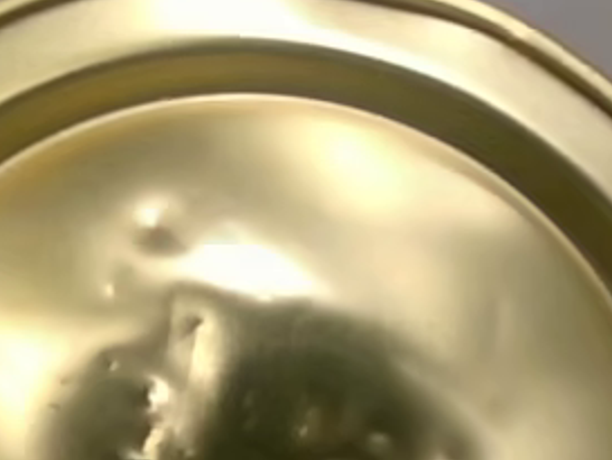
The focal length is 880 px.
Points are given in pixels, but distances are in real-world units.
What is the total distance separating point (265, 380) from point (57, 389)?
3.3 centimetres

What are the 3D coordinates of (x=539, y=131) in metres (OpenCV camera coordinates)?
(0.035, -0.015, 0.130)

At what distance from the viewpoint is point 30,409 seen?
0.14m

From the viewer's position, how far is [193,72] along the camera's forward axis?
0.13 meters

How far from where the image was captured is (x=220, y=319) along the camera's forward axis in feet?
0.45

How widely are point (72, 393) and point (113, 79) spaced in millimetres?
49

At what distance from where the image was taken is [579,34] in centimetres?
39.9

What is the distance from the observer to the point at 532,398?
136mm

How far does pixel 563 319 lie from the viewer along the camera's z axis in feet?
0.45

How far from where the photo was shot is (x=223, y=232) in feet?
0.45

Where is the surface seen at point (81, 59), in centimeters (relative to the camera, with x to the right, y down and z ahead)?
(-3.3, -2.5, 13.1)

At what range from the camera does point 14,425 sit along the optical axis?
13.6 centimetres

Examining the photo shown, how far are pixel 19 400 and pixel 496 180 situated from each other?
3.25 inches

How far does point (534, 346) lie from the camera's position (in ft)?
0.45

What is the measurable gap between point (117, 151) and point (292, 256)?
1.25 inches

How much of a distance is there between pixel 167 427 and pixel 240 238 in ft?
0.10

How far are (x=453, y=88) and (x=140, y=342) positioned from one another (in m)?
0.06

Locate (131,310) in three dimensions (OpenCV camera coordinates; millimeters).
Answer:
(-27, 13, 137)
